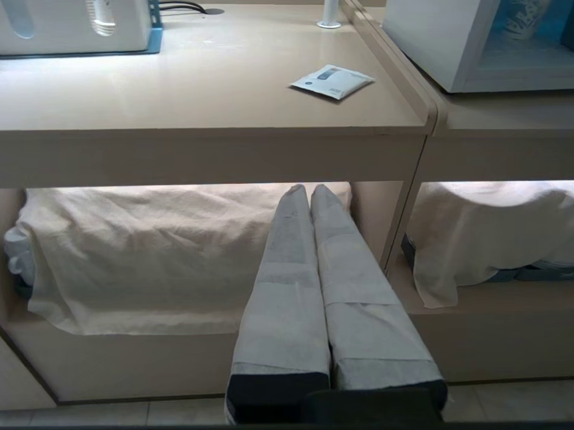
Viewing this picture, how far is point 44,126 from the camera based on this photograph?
0.545 m

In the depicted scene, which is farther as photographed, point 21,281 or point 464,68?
point 21,281

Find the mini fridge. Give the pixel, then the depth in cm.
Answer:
(434, 46), 68.7 cm

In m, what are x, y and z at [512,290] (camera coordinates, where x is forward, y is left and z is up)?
(1.006, -0.561, -0.189)

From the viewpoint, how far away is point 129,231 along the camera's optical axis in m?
0.856

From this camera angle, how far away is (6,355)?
89.3cm

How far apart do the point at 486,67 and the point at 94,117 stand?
0.604 meters

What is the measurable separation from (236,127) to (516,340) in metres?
0.962

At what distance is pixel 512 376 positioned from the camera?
1.213 metres

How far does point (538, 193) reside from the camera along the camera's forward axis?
900 mm

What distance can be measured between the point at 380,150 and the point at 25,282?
82.2 centimetres

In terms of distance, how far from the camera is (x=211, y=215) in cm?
88.3

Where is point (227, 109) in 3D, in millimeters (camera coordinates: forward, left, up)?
(600, 92, 159)

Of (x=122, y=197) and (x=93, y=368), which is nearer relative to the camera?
(x=122, y=197)

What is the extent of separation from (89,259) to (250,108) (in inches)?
20.72

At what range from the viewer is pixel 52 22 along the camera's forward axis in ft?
2.327

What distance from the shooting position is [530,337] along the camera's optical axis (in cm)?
105.5
